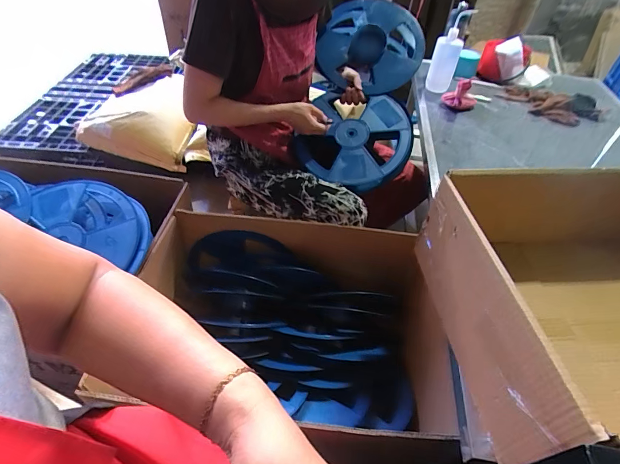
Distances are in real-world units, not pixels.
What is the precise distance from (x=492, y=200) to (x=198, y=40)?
0.76 meters

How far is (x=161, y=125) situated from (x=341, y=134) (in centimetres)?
79.3

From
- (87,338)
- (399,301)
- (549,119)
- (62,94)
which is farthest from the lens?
(62,94)

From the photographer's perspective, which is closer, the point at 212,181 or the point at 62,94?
the point at 212,181

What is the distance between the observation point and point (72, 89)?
1809 mm

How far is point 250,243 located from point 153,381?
675mm

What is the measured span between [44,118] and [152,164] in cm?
64.2

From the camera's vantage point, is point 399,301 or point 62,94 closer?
point 399,301

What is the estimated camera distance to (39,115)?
1.63 m

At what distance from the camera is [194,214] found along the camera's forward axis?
2.878 feet

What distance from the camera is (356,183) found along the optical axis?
963 millimetres

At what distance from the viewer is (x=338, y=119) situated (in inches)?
40.84

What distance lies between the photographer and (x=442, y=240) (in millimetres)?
628

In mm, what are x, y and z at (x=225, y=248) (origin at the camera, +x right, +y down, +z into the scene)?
(-226, 44, 942)

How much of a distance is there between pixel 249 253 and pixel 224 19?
552 millimetres

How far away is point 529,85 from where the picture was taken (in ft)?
4.60

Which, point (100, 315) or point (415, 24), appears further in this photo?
point (415, 24)

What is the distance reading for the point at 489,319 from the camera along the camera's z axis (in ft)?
1.58

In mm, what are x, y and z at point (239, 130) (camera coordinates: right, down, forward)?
(-196, -284, 986)

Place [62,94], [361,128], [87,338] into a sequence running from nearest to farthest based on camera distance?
[87,338]
[361,128]
[62,94]

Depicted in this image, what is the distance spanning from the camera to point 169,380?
0.25 m

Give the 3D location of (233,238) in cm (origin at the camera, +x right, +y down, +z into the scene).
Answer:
(-20.1, 1.7, 92.5)

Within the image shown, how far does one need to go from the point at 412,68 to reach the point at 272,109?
0.45 metres
